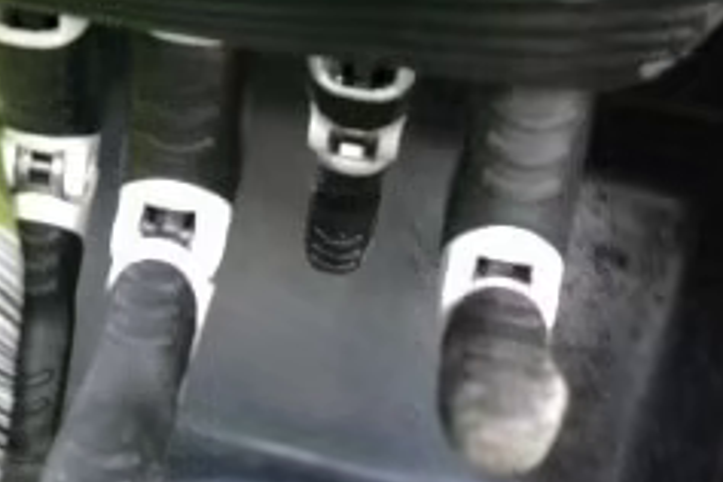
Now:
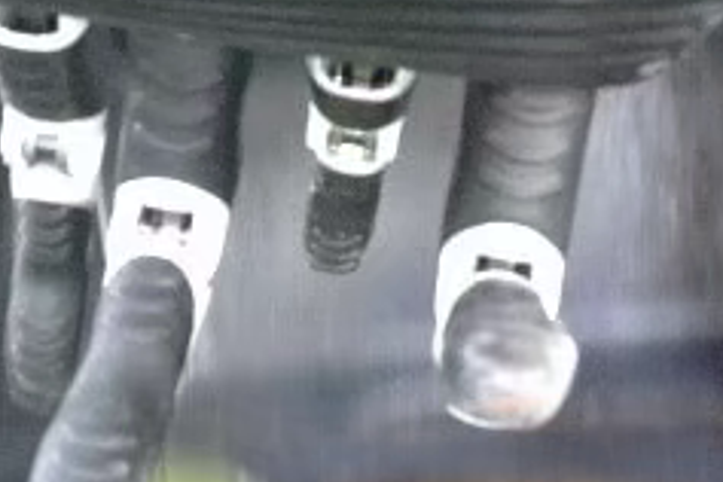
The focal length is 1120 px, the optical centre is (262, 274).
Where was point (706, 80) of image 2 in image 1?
[632, 266]
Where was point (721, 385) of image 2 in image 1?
out of view
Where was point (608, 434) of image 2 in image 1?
out of view
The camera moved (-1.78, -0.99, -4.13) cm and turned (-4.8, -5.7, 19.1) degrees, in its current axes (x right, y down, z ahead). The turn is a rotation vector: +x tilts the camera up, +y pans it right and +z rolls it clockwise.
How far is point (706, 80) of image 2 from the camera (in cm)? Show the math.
Match in image 1: (632, 266)
Lens distortion: too large to triangulate
Estimated depth ≈ 41.3 cm
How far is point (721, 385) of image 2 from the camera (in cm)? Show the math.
Match in image 1: out of view, so can't triangulate
Estimated depth ≈ 41.3 cm
